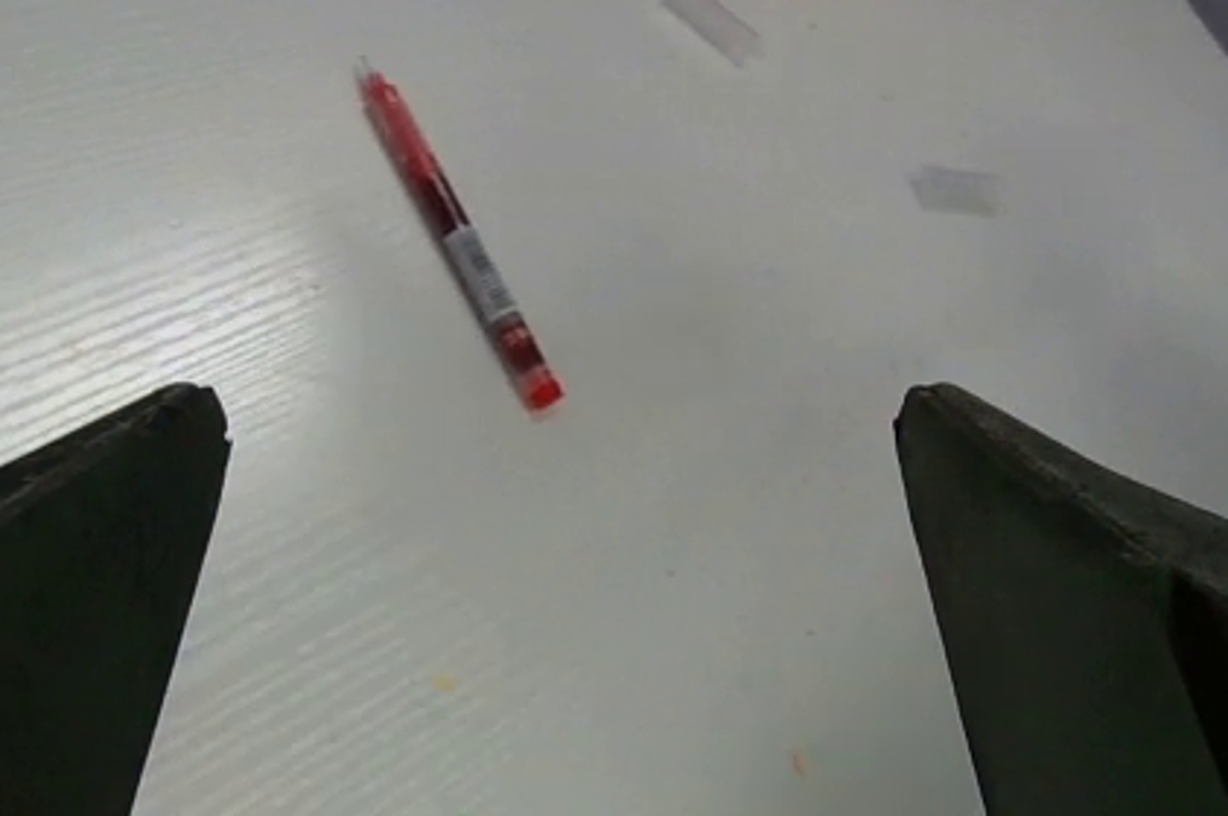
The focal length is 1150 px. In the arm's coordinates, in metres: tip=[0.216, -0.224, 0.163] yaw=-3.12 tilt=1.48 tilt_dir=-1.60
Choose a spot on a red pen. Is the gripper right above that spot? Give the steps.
Red pen: pixel (403, 141)
Where the gripper would land: (283, 674)
Gap right in the image ~ 0.010 m
Gap up in the image ~ 0.157 m
Image right, in the arm's axes = (cos(yaw), sin(yaw)) = (cos(-3.12), sin(-3.12)) = (-1.000, -0.022)
Image up, in the arm's axes = (-sin(yaw), cos(yaw)) = (0.022, -1.000)
Move = gap right * image right + gap up * image up = 0.010 * (-1.000, -0.022) + 0.157 * (0.022, -1.000) = (-0.007, -0.157) m
New position = tip + move = (0.216, -0.224) + (-0.007, -0.157) = (0.209, -0.381) m
Length of the move = sqrt((-0.007)**2 + (-0.157)**2) = 0.157 m
Lined up (within 0.02 m)? 0.157 >= 0.02, so no
